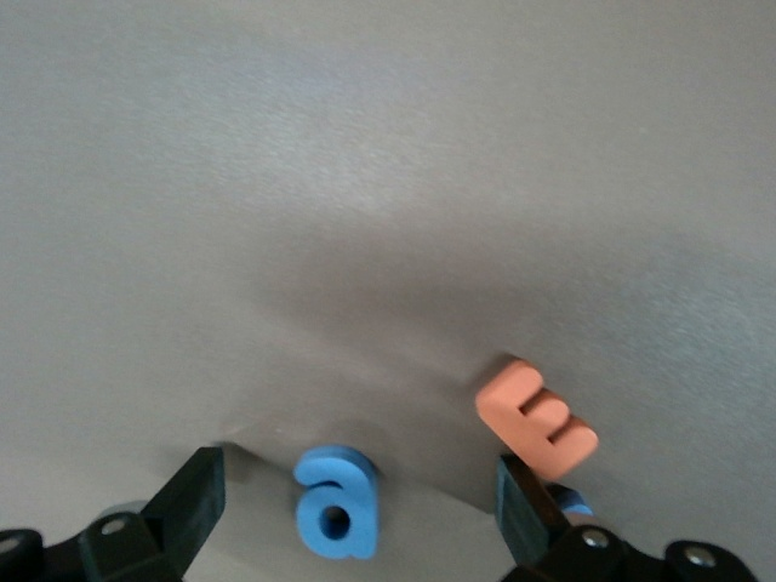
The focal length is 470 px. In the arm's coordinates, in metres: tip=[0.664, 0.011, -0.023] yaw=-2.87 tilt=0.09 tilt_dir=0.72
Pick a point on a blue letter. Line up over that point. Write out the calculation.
Blue letter: at (337, 506)
Spot straight below the gripper: (362, 473)
Gap right in the image ≈ -0.006 m
Gap up in the image ≈ -0.002 m
Image right, in the arm's axes = (cos(yaw), sin(yaw)) = (cos(-2.87), sin(-2.87)) = (-0.963, -0.268)
Image up, in the arm's axes = (-sin(yaw), cos(yaw)) = (0.268, -0.963)
Move = gap right × image right + gap up × image up = -0.006 × (-0.963, -0.268) + (-0.002) × (0.268, -0.963) = (0.005, 0.004) m
Goal = tip + move = (0.664, 0.011) + (0.005, 0.004) = (0.669, 0.015) m
Distance to move = √(0.005² + 0.004²) = 0.006 m
Lined up before the move (within 0.02 m)? 0.006 < 0.02, so yes
